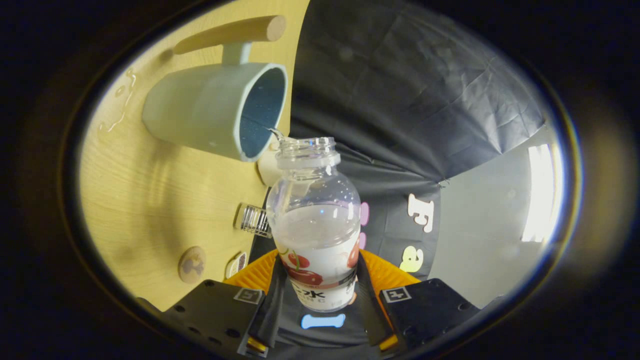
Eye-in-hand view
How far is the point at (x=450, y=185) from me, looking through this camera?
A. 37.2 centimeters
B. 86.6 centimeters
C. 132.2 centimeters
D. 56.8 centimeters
C
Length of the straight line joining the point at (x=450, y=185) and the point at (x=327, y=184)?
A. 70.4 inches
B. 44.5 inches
A
